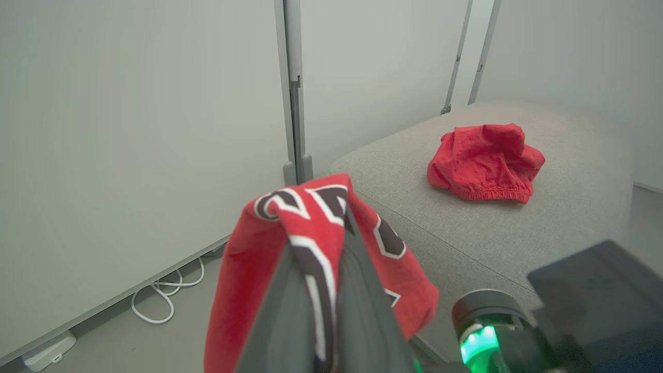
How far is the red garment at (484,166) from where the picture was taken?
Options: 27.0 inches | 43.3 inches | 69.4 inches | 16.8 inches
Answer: 16.8 inches
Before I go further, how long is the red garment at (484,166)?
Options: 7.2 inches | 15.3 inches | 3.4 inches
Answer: 7.2 inches
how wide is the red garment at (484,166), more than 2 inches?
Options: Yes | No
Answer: Yes
